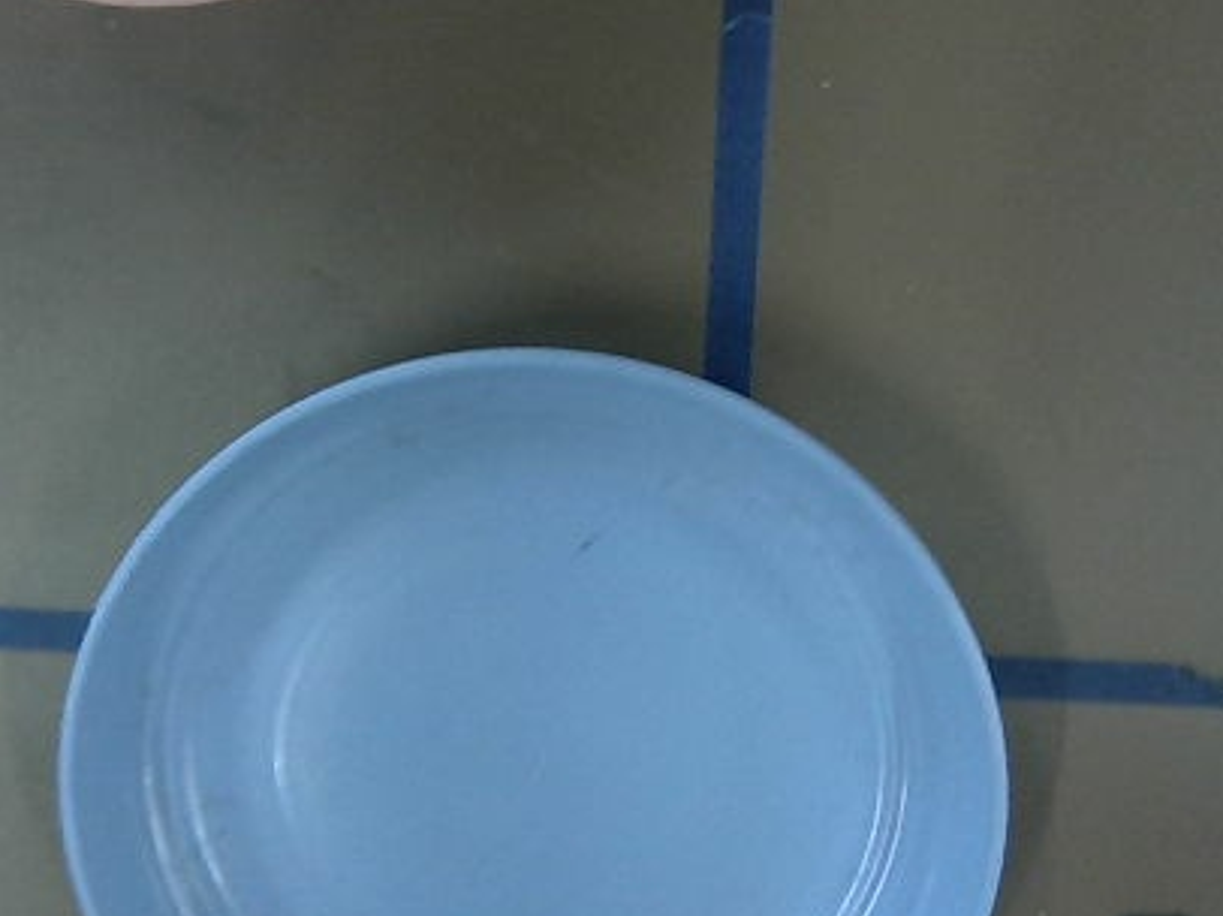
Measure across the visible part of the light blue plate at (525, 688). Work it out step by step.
Physical size ≈ 19.4 cm
Edge pixels: (61, 760), (1001, 760)
Size in pixels = 1001 - 61 = 940 px
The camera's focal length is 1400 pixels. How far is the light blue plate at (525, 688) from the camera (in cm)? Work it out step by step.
Depth = focal length · physical size / size in pixels = 1400 · 19.4 / 940 = 28.9 cm
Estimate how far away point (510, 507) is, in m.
0.286
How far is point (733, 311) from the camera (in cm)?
27.9
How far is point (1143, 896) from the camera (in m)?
0.305
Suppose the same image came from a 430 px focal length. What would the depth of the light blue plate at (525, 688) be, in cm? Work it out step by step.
Depth = focal length · physical size / size in pixels = 430 · 19.4 / 940 = 8.9 cm
